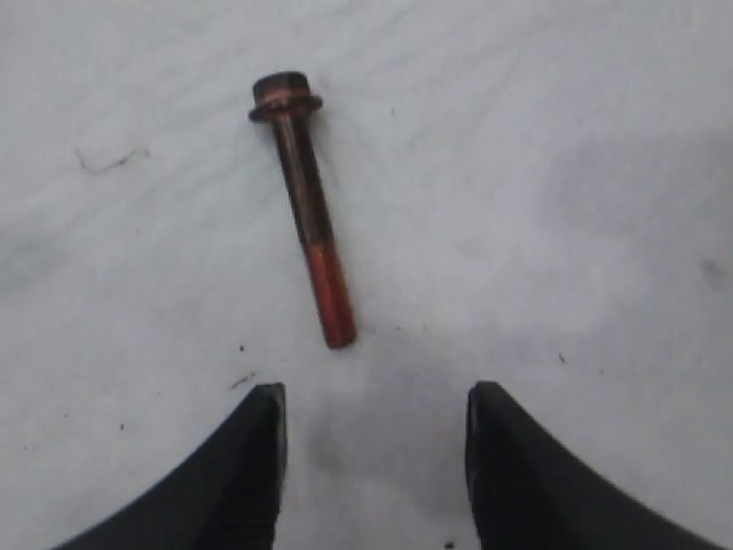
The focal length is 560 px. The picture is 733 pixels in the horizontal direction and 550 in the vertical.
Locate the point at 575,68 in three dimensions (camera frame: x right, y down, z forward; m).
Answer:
(0.058, -0.052, 0.161)

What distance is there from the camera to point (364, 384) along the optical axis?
0.169 m

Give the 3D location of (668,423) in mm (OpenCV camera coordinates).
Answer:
(88, 51, 167)

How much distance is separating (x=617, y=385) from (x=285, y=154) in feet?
0.383

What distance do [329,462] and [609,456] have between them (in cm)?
8.4

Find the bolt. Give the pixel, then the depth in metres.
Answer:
[305,207], 0.150 metres

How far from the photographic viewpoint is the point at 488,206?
16.5 cm

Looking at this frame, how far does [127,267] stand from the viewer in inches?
6.68

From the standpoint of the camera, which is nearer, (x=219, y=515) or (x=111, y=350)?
(x=219, y=515)

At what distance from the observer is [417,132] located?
0.538ft

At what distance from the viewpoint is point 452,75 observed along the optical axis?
163 millimetres

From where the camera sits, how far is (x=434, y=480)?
0.559 feet

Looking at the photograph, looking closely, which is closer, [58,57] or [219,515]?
[219,515]

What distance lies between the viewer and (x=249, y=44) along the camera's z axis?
0.539 feet

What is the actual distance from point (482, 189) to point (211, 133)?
0.268 feet

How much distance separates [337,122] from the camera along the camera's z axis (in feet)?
0.540

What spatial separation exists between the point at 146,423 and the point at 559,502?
0.139m
